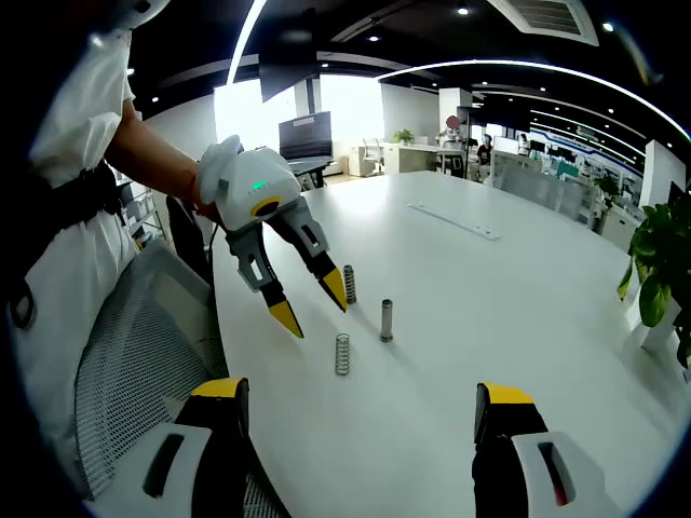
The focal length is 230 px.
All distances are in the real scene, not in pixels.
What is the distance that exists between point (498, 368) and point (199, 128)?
15.155ft

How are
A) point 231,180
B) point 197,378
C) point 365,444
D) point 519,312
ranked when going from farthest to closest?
point 519,312
point 197,378
point 365,444
point 231,180

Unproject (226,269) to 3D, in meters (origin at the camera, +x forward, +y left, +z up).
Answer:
(0.430, 0.273, 0.014)

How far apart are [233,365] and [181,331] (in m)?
0.100

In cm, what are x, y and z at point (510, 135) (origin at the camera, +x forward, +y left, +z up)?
(210.8, -206.2, 187.7)

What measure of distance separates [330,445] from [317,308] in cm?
19.3

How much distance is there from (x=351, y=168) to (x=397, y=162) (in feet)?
4.291

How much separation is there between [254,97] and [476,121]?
151.47 inches

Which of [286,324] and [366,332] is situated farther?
[366,332]

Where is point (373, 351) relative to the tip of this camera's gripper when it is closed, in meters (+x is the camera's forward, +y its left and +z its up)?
(0.132, -0.016, -0.026)

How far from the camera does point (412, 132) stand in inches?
188.78

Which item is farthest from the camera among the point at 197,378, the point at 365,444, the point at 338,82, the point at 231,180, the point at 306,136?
the point at 338,82

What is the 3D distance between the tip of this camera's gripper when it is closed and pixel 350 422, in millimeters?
99

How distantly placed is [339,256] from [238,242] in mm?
251

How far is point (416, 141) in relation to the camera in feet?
14.199

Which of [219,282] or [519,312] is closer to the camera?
[519,312]

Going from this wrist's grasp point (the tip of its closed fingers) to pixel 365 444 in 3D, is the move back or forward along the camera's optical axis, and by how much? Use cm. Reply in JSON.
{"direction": "forward", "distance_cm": 4.2}

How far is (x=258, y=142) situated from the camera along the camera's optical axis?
343.0 centimetres

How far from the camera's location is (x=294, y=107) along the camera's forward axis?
3410 millimetres

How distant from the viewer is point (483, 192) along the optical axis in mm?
839

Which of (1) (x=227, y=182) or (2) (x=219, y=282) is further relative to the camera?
(2) (x=219, y=282)

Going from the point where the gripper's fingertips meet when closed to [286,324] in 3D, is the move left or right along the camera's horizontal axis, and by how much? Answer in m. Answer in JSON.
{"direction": "left", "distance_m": 0.077}

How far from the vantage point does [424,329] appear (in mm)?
277

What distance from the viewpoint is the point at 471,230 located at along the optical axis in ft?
1.687

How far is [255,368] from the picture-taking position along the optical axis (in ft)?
0.786

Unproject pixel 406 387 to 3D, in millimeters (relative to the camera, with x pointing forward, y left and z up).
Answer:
(214, -53, -117)

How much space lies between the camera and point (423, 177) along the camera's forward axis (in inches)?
41.30
